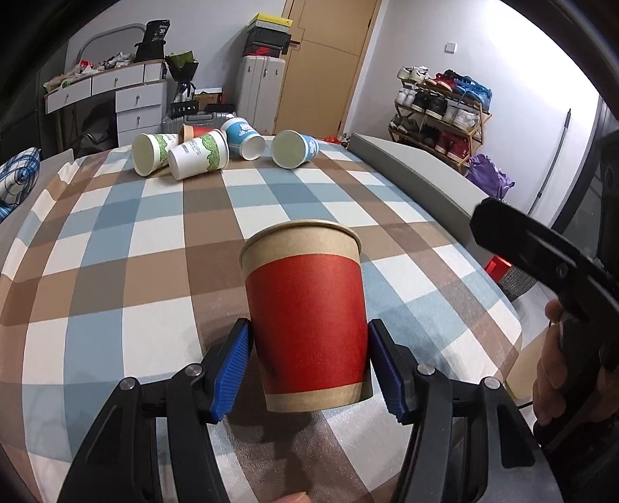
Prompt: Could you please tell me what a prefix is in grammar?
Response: A prefix is a group of letters added to the start of a word to change its meaning, such as "un-" in "unhappy".

Prompt: Which one is closer to the lens, the spot at pixel x=312, y=284 or the spot at pixel x=360, y=69, in this image?
Response: the spot at pixel x=312, y=284

Prompt: The checked cloth near x=155, y=240 closer than the spot at pixel x=432, y=90?
Response: yes

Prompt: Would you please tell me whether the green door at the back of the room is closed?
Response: The door at the back is actually light brown rather than green, and it looks closed.

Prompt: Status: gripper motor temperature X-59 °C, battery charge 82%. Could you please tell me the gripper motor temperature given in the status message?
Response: X-59 °C

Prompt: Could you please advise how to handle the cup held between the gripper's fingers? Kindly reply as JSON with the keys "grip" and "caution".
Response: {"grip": "light, even pressure from both sides", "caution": "avoid squeezing hard, as the thin wall could crumple"}

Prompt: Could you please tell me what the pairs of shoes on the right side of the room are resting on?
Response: The shoes are on the shelves of a rack.

Prompt: What's the range from the camera to the shoe rack near x=457, y=129? Report lengths in centimeters. A rough figure will do.
Response: 103 centimeters

